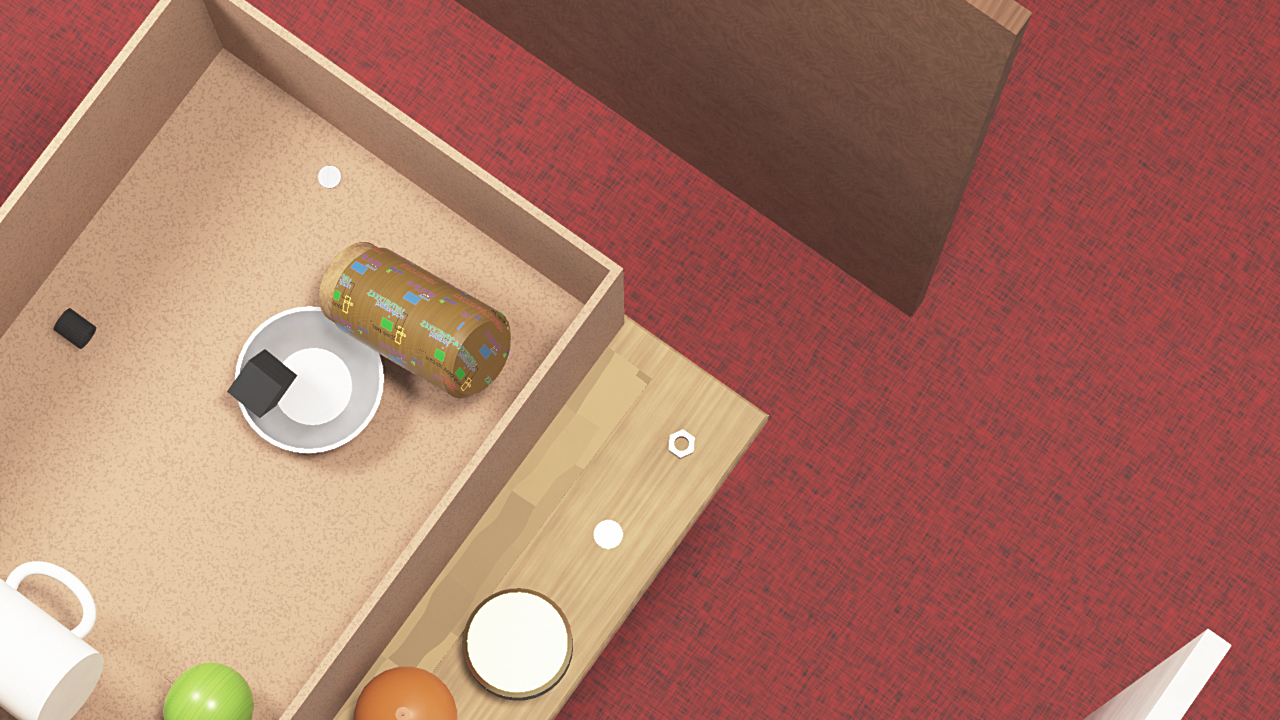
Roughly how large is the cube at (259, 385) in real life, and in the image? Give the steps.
True span ≈ 4.4 cm
Endpoints: (244, 405), (279, 361)
Span in the image = sqrt((279 - 244)^2 + (405 - 361)^2) = 56 px
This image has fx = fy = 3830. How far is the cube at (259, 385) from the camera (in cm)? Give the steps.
Depth = focal length * true span / span in the image = 3830 * 4.4 / 56 = 300.9 cm
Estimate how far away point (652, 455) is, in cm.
301.8
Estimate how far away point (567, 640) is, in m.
2.956
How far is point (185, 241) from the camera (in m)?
3.045
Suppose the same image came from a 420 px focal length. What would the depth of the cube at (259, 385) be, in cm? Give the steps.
Depth = focal length * true span / span in the image = 420 * 4.4 / 56 = 33.0 cm
